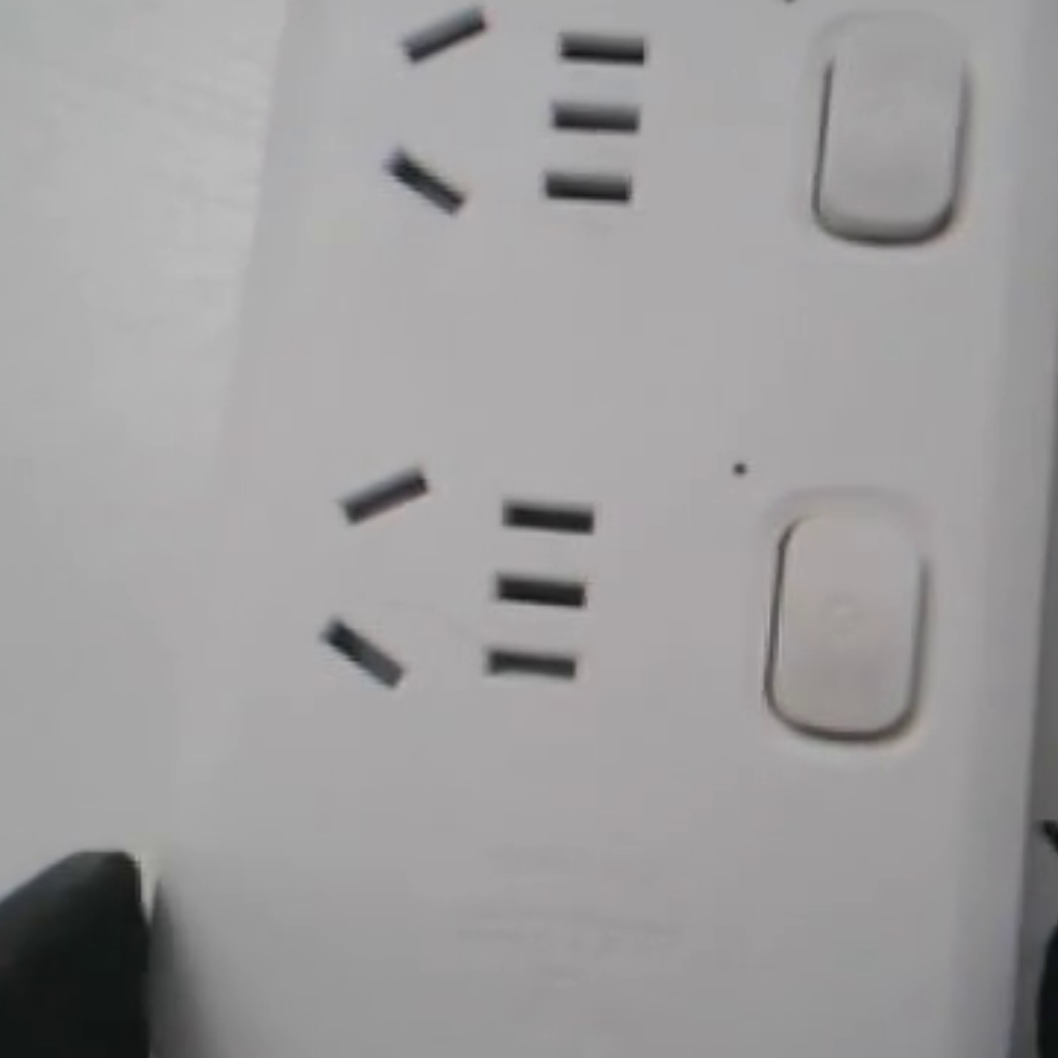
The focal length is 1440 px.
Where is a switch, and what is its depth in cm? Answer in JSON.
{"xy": [900, 72], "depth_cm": 12.4}
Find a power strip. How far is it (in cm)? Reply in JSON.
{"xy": [592, 889], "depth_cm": 11.3}
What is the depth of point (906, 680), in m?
0.114
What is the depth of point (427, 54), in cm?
12.9
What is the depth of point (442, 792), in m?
0.115
